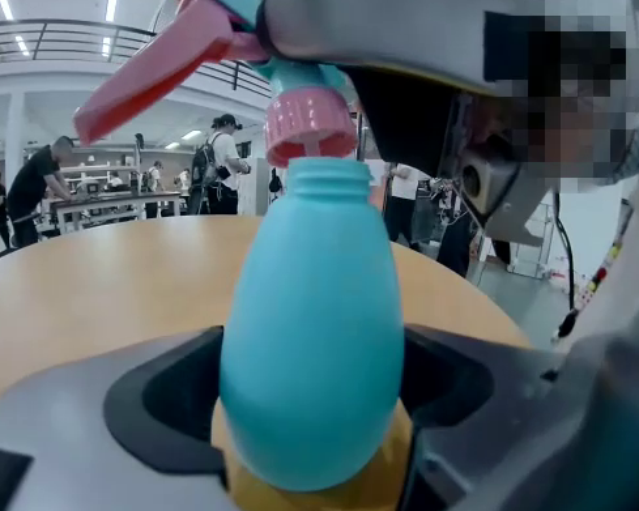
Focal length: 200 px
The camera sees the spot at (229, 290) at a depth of 9 in.
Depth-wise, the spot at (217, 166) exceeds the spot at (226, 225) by 38 in.
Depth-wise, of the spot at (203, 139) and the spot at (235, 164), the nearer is the spot at (235, 164).
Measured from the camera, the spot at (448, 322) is 8 in away.
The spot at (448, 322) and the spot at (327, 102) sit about 9 in from each other.
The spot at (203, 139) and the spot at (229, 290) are 206 in apart.
